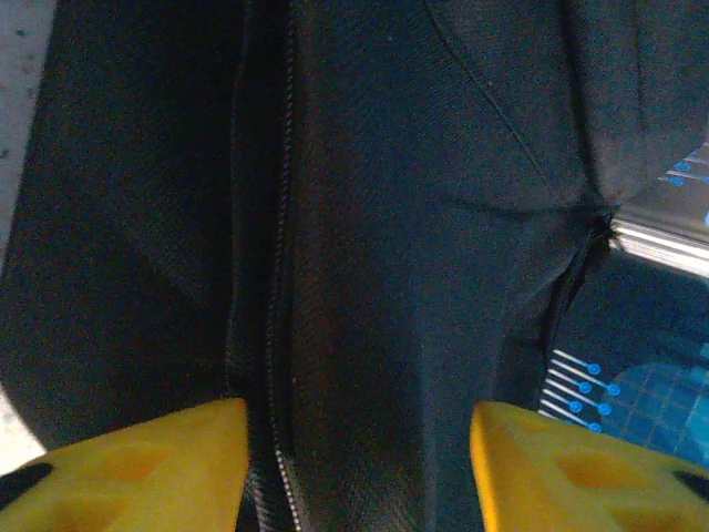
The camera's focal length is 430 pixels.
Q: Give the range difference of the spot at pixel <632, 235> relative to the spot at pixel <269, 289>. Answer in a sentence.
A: The spot at pixel <632, 235> is farther from the camera than the spot at pixel <269, 289> by 0.702m.
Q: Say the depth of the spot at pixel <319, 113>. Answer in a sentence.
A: From where the picture was taken, the spot at pixel <319, 113> is about 0.085m away.
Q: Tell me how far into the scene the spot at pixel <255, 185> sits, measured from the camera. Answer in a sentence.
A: The z-distance from the camera to the spot at pixel <255, 185> is 0.093m.
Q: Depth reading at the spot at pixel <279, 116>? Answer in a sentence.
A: From where the picture was taken, the spot at pixel <279, 116> is about 0.089m away.
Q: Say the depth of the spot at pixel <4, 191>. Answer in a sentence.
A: The spot at pixel <4, 191> lies at roughly 0.093m from the camera.
